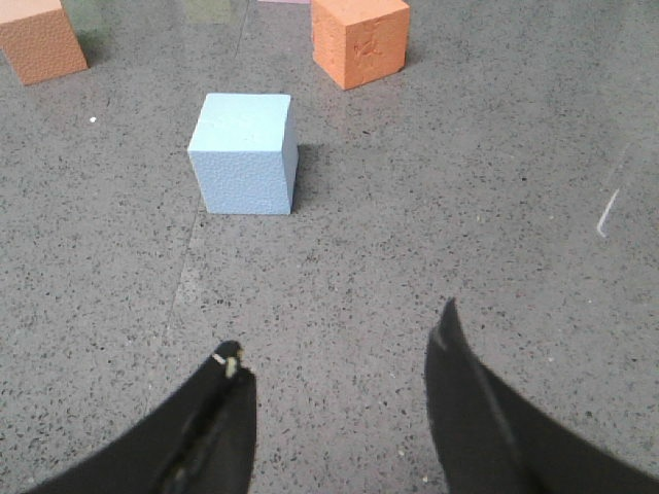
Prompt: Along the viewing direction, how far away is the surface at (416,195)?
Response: 0.366 m

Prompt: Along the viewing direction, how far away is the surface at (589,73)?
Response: 0.453 m

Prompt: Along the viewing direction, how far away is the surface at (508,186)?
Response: 0.367 m

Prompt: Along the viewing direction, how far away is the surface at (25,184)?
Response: 0.387 m

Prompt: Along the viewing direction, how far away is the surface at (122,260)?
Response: 0.338 m

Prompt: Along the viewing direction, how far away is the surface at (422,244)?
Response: 0.337 m

